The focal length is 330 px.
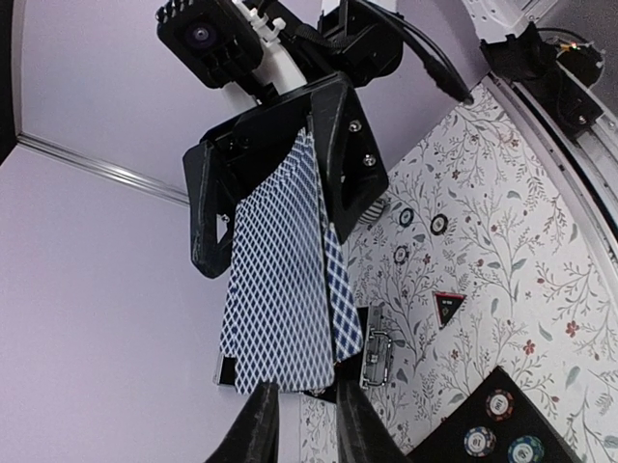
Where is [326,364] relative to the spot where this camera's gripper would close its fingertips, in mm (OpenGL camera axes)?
(6, 12, 3)

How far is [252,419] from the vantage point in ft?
0.229

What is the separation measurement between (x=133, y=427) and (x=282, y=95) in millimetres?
683

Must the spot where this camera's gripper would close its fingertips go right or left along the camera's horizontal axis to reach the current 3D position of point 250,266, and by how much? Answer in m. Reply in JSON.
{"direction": "left", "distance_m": 0.024}

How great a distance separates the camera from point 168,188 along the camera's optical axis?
0.860 meters

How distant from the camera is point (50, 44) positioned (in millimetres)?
495

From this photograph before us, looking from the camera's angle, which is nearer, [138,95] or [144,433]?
[144,433]

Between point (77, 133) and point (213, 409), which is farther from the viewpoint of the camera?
point (77, 133)

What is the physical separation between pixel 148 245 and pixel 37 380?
1.407 feet

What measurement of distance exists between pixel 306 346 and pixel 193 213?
8.7 centimetres

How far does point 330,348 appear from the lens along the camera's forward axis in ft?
0.300

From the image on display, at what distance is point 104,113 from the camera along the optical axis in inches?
25.95

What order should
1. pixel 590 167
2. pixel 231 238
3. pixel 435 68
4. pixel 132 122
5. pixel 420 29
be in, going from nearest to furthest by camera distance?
pixel 435 68 → pixel 231 238 → pixel 590 167 → pixel 420 29 → pixel 132 122

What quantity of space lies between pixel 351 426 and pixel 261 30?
179 mm

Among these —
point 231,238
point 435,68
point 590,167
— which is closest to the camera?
point 435,68

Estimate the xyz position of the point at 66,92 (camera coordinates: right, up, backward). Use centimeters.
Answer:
(-57.5, 32.4, -59.7)

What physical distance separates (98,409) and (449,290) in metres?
0.702

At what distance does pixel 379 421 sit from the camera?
0.226 feet

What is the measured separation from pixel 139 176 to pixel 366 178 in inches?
32.64

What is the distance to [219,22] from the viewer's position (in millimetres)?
125

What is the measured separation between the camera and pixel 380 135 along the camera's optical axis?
70.9 centimetres

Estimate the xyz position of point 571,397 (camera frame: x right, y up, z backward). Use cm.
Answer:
(30.3, -19.5, -25.7)

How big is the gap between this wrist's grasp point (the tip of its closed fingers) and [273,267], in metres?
0.050

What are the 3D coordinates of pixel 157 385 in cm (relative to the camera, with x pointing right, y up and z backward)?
(-31.7, -33.7, -60.0)

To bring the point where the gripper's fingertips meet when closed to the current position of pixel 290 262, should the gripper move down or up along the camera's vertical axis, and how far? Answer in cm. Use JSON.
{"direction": "up", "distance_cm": 3.9}

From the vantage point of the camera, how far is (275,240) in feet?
0.429
